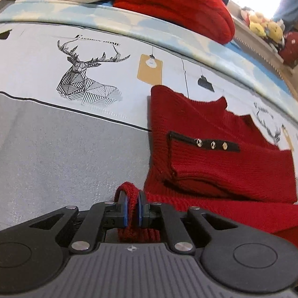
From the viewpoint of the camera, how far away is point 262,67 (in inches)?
34.87

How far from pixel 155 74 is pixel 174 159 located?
23.7 centimetres

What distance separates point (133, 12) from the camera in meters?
0.563

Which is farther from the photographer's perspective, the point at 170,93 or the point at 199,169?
the point at 170,93

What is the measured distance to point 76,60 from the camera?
326mm

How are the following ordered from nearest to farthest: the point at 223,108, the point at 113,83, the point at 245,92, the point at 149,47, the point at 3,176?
the point at 3,176 → the point at 113,83 → the point at 223,108 → the point at 149,47 → the point at 245,92

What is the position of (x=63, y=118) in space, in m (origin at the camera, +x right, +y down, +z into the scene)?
(-0.136, -0.050, 0.253)

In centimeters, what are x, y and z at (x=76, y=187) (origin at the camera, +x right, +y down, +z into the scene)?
(-9.6, 5.1, 21.4)

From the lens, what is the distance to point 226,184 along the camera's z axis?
260 mm

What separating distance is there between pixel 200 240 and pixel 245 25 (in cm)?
159.6

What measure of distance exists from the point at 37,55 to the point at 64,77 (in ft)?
0.376

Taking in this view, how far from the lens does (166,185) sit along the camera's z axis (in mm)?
245

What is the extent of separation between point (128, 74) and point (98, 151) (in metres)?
0.202

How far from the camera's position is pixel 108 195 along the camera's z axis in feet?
0.738

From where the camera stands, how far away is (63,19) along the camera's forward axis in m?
0.389

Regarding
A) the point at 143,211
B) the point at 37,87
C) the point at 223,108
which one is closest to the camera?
the point at 143,211

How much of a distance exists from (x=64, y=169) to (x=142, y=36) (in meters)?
0.456

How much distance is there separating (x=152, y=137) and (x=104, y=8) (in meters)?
0.623

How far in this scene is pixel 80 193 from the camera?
0.696ft

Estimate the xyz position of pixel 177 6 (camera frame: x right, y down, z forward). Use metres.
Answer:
(0.136, -0.596, 0.550)

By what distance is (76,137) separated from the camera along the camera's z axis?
24.7cm

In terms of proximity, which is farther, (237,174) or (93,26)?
(93,26)

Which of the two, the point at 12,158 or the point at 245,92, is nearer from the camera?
the point at 12,158
